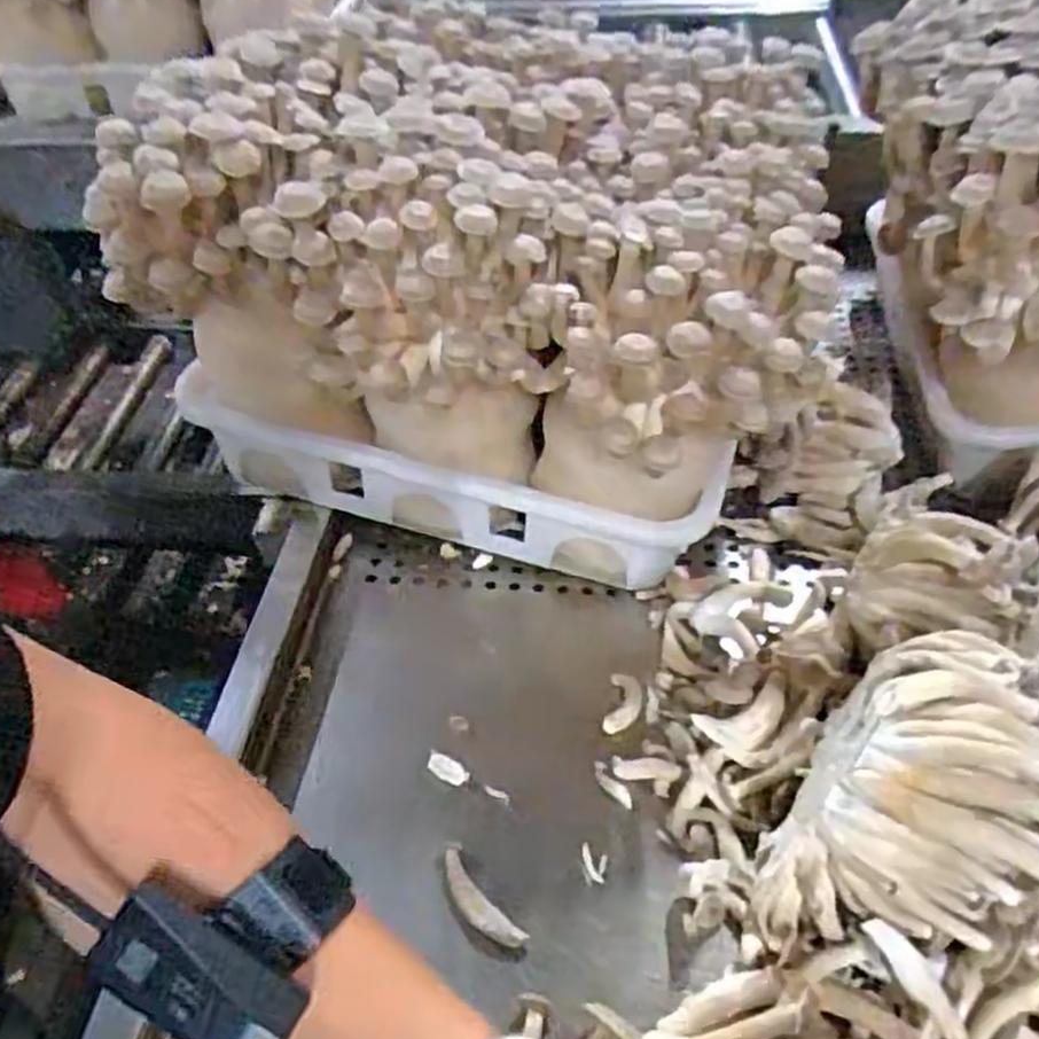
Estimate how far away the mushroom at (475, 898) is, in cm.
53.2
